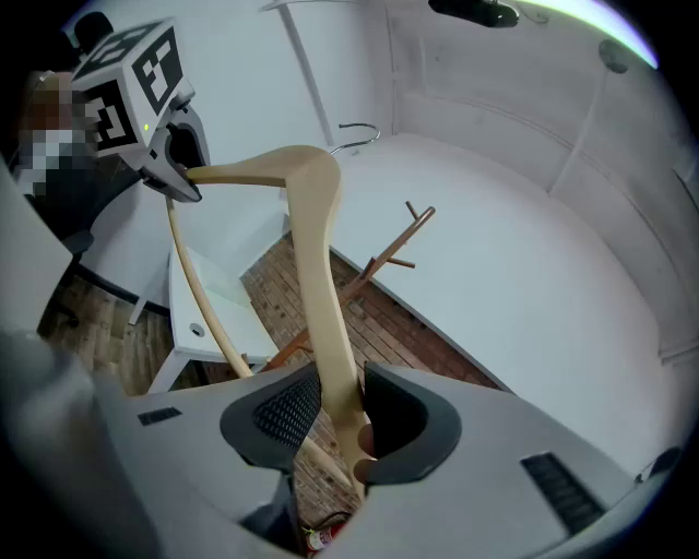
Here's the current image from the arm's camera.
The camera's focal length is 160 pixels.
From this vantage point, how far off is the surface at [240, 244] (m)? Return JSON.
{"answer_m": 1.093}
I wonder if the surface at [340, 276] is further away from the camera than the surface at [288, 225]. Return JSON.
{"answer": false}
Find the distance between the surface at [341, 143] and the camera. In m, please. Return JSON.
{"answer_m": 1.218}
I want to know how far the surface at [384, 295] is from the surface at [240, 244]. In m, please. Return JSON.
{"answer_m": 1.087}
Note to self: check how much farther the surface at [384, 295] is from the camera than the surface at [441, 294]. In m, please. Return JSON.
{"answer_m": 0.208}
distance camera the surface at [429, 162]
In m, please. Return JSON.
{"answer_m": 1.159}
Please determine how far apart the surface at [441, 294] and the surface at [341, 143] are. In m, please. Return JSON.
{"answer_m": 1.455}
